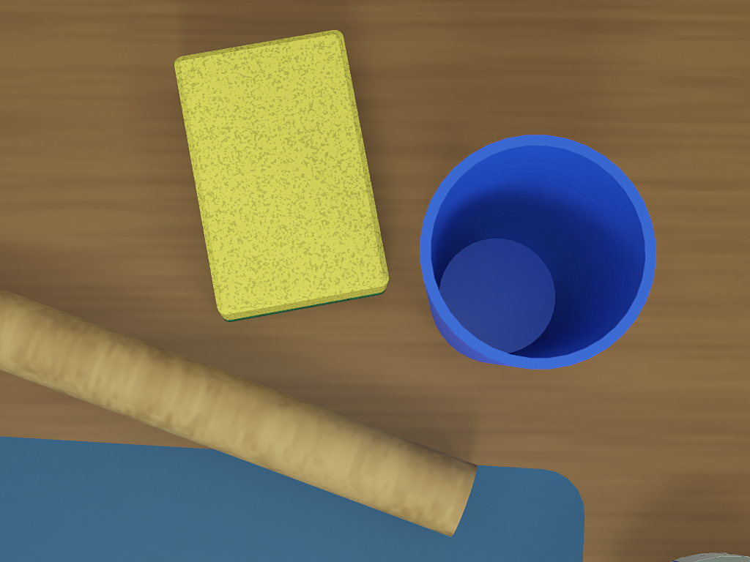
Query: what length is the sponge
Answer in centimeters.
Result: It's about 8.8 centimeters long.
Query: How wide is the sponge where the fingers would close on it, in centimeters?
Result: Looks like 5.6 centimeters.
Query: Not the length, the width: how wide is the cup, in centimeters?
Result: It measures about 6.5 centimeters.
